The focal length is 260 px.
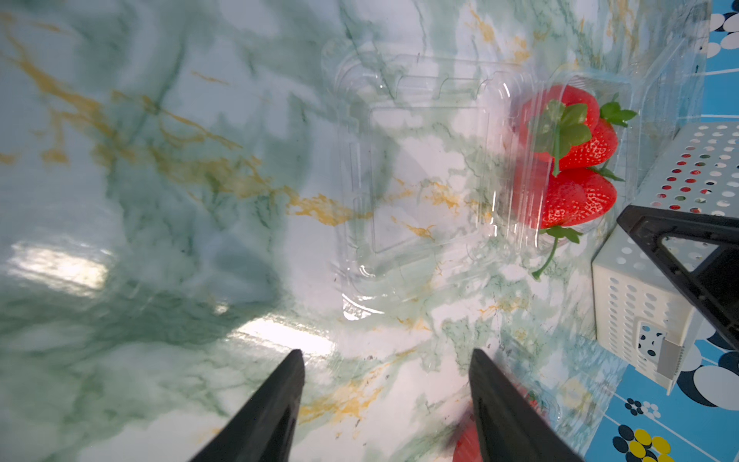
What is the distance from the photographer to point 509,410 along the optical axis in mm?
67

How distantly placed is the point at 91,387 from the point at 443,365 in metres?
0.180

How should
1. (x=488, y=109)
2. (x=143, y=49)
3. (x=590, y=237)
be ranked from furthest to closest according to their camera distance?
(x=590, y=237) → (x=488, y=109) → (x=143, y=49)

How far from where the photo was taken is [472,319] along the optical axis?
0.638 feet

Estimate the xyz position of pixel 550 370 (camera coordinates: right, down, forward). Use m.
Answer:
(0.206, 0.177, 0.317)

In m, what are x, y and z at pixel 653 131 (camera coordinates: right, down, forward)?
(0.328, -0.096, 0.311)

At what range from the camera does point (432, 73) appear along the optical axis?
124 millimetres

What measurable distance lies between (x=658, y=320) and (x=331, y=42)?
39.3 cm

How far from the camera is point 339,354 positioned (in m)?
0.134

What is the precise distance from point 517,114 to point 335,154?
126 mm

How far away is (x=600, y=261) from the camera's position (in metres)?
0.297

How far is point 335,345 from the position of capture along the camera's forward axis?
0.132 meters

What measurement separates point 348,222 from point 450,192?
2.55 inches

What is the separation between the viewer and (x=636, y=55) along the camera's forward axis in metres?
0.237

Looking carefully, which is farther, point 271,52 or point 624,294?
point 624,294

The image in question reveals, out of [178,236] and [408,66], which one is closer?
[178,236]

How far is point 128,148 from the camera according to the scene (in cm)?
7.4
